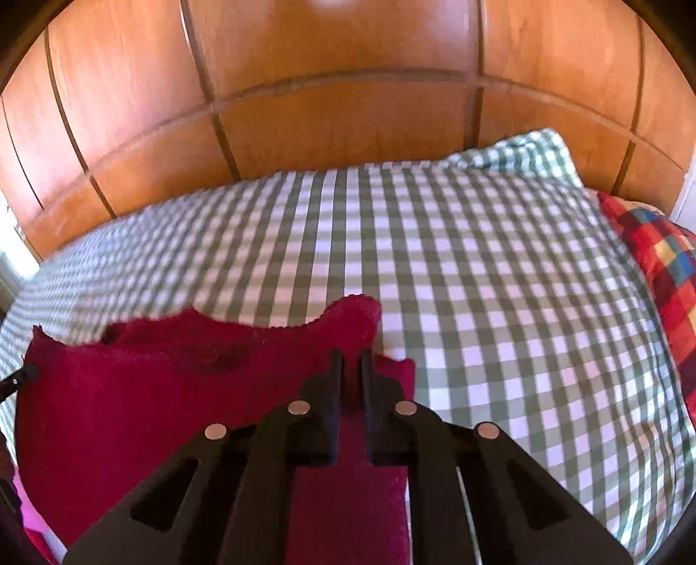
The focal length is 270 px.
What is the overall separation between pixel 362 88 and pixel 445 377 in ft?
1.308

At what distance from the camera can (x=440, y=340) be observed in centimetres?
18.7

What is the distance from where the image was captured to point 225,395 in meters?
0.144

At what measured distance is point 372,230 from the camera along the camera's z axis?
27.3cm

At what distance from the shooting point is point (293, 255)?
26.0cm

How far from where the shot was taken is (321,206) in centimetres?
31.2

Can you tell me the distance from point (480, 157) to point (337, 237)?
0.283 m

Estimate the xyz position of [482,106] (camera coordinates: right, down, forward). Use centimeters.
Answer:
(22.4, -29.9, 31.9)

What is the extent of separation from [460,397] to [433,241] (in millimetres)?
153

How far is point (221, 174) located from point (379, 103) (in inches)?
11.95

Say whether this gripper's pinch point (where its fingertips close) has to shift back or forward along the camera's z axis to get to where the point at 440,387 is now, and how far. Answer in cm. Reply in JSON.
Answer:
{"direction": "forward", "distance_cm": 3.6}

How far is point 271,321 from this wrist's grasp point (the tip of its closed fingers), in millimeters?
100

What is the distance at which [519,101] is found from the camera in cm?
30.1

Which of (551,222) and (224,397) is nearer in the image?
(224,397)

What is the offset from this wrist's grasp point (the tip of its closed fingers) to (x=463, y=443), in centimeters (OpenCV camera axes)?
(3.4, 0.9, -6.5)

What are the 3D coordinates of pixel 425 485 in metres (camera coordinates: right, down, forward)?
(0.018, 0.044, 0.047)

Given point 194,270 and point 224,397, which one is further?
point 194,270

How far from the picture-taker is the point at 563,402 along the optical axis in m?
0.140

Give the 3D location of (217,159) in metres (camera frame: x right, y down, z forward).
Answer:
(-0.229, -0.237, 0.406)

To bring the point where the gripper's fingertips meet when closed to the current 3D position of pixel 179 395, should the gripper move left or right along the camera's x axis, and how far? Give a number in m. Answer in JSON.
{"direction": "left", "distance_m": 0.111}

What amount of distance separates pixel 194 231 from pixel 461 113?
44.3cm

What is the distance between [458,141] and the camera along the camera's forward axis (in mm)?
371

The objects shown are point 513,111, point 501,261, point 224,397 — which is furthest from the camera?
point 513,111

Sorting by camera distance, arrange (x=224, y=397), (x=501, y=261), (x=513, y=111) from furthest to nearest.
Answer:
1. (x=513, y=111)
2. (x=501, y=261)
3. (x=224, y=397)

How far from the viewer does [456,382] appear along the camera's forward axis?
166mm

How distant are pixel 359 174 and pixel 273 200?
125 millimetres

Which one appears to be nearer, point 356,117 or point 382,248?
point 382,248
